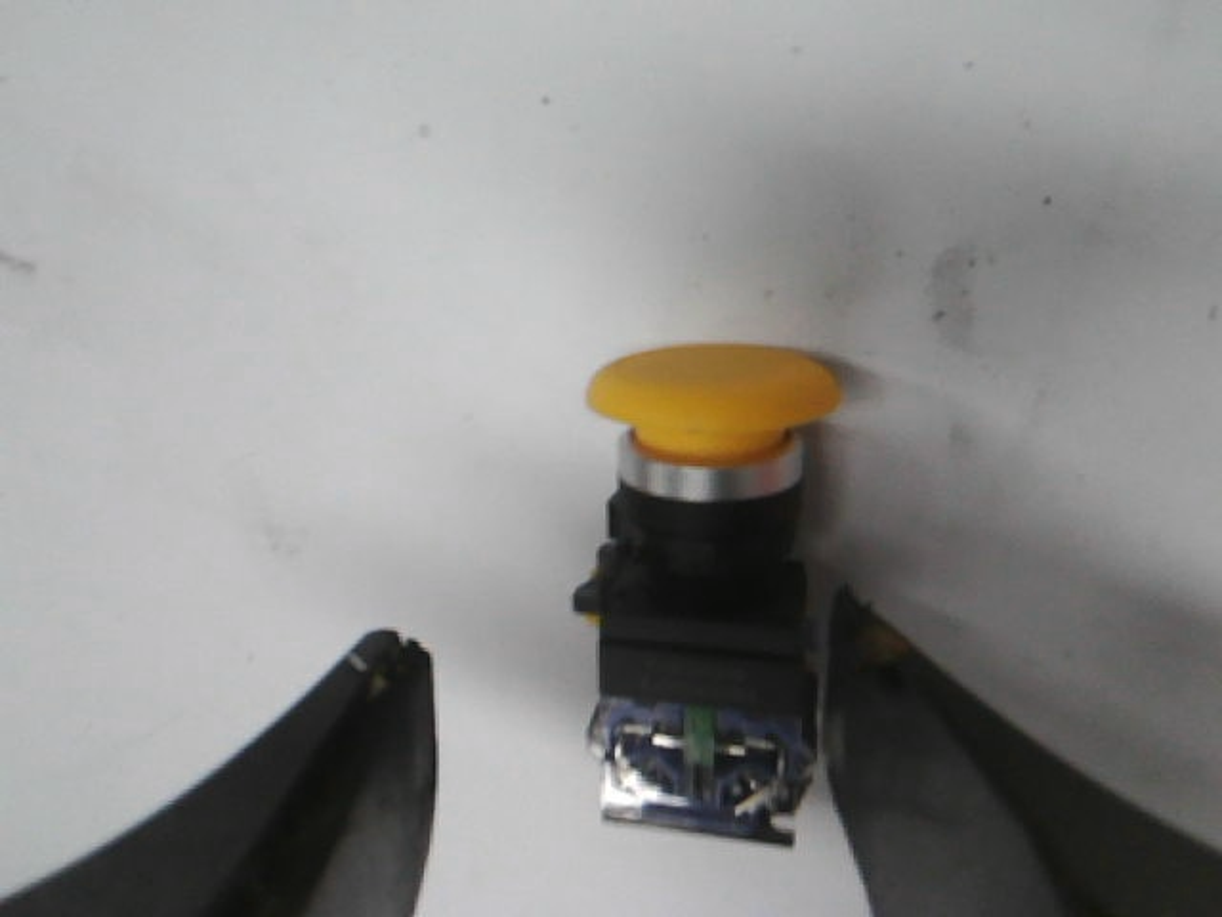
Q1. What would the yellow cap measure tip to tip in mm? A rough figure will do. Say it as you would aloud.
A1. thirty-seven millimetres

Q2. what is distance of the yellow cap to the camera
In mm, please. A rough figure will do. Say it as you would aloud.
A2. one hundred thirty-five millimetres

